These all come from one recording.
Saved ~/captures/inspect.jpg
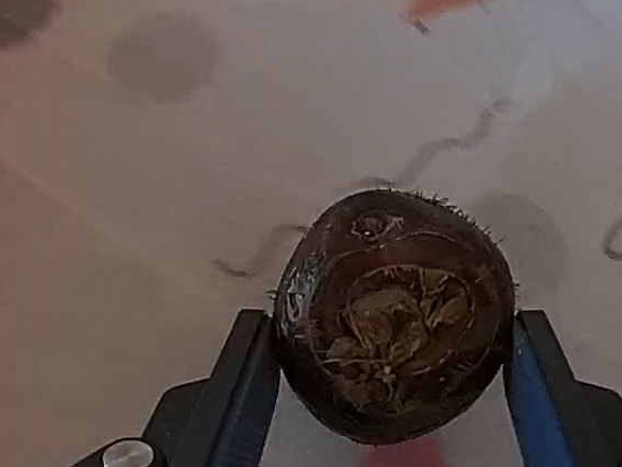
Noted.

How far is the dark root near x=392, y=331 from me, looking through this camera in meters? I'd say 0.109 metres.
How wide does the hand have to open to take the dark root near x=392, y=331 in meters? That'd be about 0.042 metres.
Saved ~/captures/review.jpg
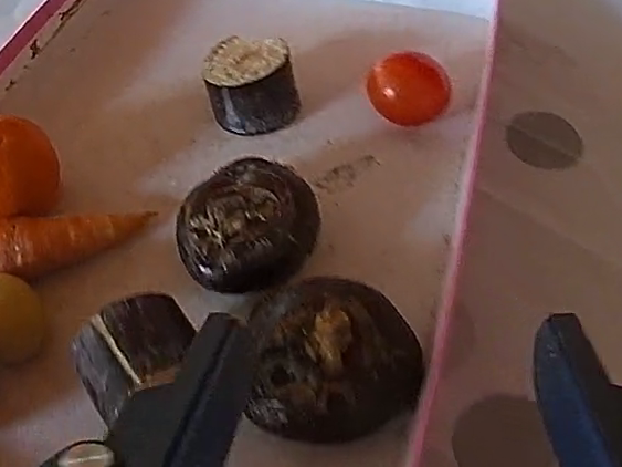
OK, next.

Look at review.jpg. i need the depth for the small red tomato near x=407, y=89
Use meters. Depth: 0.244 metres.
